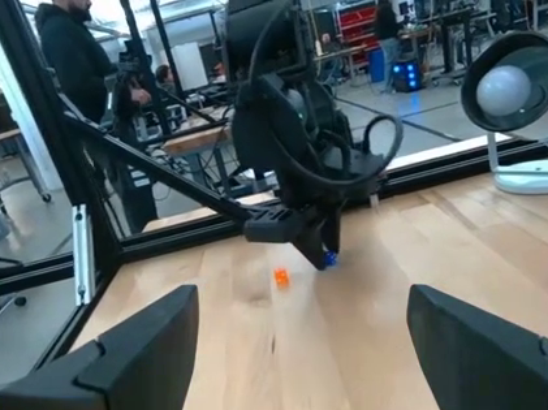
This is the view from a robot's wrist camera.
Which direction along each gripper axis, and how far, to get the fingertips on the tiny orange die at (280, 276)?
right by 0.1 centimetres, down by 16.3 centimetres and forward by 33.8 centimetres
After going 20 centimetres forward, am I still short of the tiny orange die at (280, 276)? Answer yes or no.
yes
